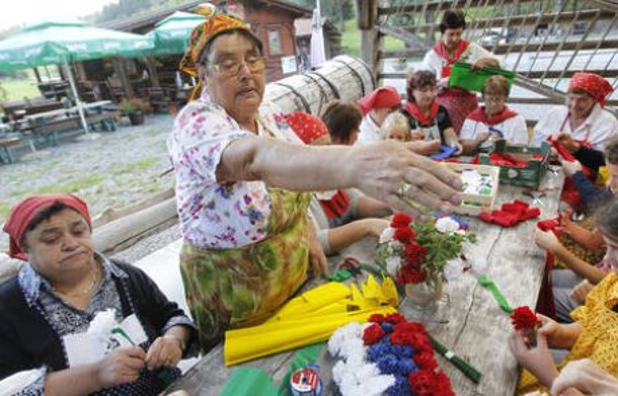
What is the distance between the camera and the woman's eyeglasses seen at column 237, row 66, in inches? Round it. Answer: Around 45 in.
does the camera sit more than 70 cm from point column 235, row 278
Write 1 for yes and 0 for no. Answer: 1
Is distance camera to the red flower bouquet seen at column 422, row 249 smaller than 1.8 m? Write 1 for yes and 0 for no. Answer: 1
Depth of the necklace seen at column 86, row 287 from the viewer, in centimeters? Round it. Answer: That's 129 cm.
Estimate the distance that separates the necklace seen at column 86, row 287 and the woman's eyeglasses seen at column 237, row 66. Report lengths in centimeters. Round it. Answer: I get 74 cm.
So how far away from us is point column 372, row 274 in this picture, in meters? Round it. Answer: Approximately 1.46 m.
